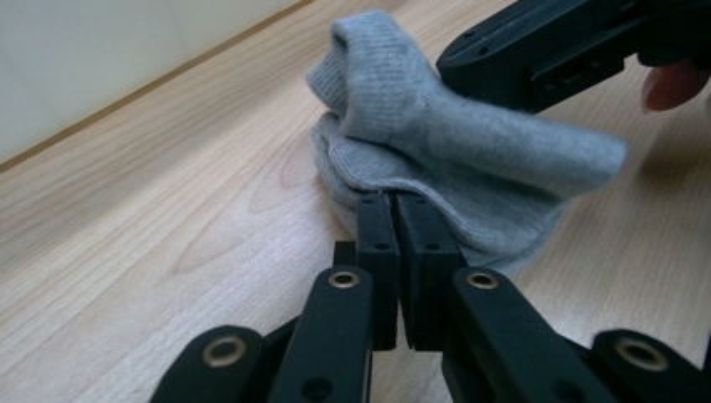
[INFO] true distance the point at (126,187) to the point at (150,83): 5 cm
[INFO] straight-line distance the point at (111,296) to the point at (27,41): 8 cm
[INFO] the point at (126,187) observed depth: 13 cm
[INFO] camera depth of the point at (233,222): 13 cm
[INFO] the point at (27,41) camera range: 11 cm
